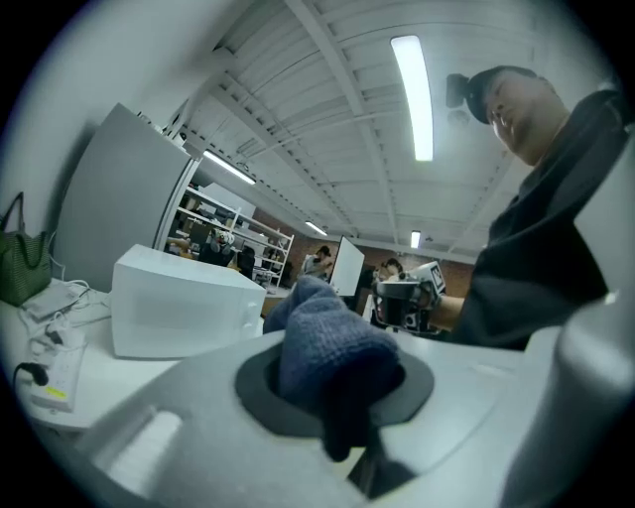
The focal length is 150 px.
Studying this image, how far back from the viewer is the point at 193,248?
6.488 ft
